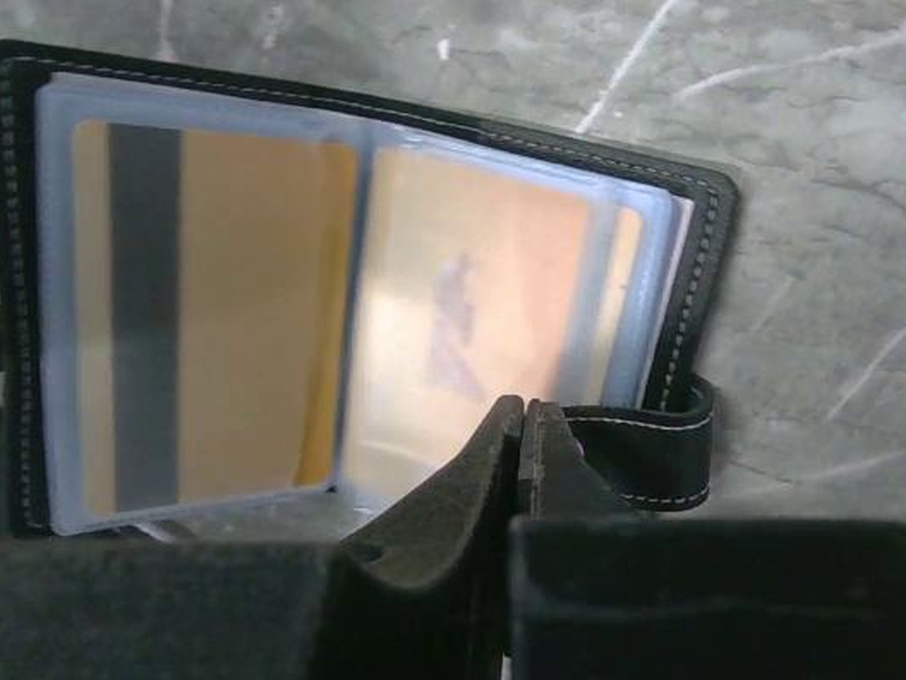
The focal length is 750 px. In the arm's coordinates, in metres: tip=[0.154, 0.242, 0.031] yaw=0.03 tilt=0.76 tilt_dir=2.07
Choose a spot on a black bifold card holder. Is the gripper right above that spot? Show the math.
Black bifold card holder: pixel (311, 265)
Going straight down, the gripper lands at: (564, 395)
Error right in the picture ≈ -0.058 m
Error up in the picture ≈ 0.028 m
Picture right, in the arm's axes = (cos(yaw), sin(yaw)) = (cos(0.03), sin(0.03)) = (1.000, 0.030)
Picture up, in the arm's axes = (-sin(yaw), cos(yaw)) = (-0.030, 1.000)
Move = error right × picture right + error up × picture up = -0.058 × (1.000, 0.030) + 0.028 × (-0.030, 1.000) = (-0.059, 0.026) m
New position = tip + move = (0.154, 0.242) + (-0.059, 0.026) = (0.095, 0.268) m
Distance to move = √((-0.059)² + 0.026²) = 0.064 m
Lined up (within 0.02 m)? 0.064 ≥ 0.02, so no
